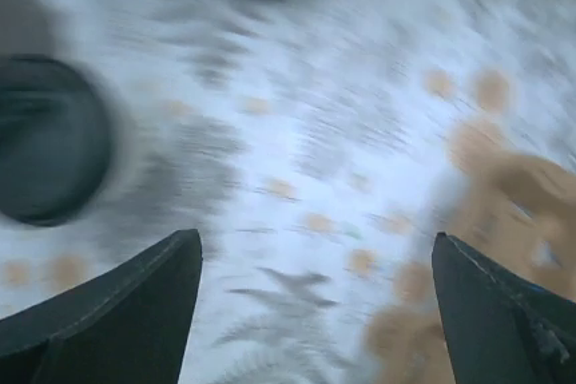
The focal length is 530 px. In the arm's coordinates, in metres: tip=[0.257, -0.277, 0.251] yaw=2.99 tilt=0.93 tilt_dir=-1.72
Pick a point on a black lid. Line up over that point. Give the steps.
Black lid: at (35, 143)
Where the gripper would land: (320, 224)
Gap right in the image ≈ -0.141 m
Gap up in the image ≈ 0.041 m
Image right, in the arm's axes = (cos(yaw), sin(yaw)) = (cos(2.99), sin(2.99)) = (-0.989, 0.151)
Image up, in the arm's axes = (-sin(yaw), cos(yaw)) = (-0.151, -0.989)
Move = gap right × image right + gap up × image up = -0.141 × (-0.989, 0.151) + 0.041 × (-0.151, -0.989) = (0.133, -0.062) m
New position = tip + move = (0.257, -0.277) + (0.133, -0.062) = (0.390, -0.339) m
Length of the move = √(0.133² + (-0.062)²) = 0.147 m
Lined up before moving (within 0.02 m)? 0.147 ≥ 0.02, so no
